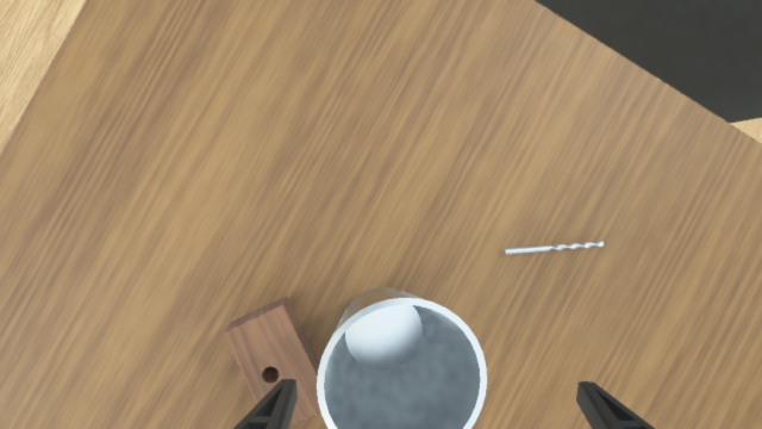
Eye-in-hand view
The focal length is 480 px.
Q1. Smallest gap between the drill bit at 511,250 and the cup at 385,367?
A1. About 0.060 m.

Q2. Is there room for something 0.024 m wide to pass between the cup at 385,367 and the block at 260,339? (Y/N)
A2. N.

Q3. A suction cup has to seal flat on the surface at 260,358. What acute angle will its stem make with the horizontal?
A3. About 90 degrees.

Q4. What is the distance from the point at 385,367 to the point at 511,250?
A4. About 0.103 m.

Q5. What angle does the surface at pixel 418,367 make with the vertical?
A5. About 8 degrees.

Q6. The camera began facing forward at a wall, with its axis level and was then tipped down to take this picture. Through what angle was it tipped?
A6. About 84 degrees.

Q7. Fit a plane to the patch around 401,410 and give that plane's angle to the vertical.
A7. About 8 degrees.

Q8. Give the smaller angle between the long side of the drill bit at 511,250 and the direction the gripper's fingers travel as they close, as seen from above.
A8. About 4 degrees.

